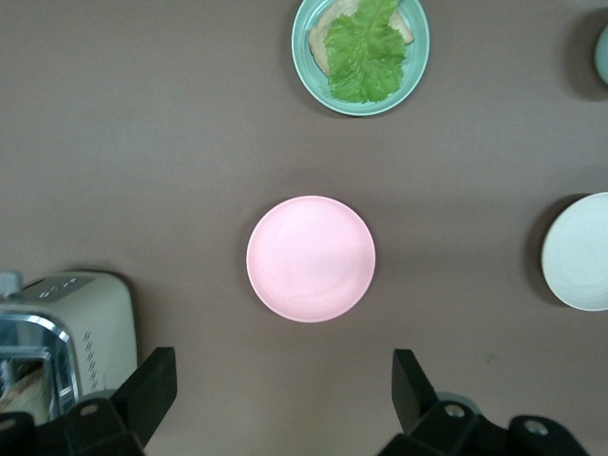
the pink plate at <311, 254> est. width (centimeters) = 19.9
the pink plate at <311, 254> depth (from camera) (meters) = 0.588
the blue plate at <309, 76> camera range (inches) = 21.1
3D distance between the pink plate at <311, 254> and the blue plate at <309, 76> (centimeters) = 26.7
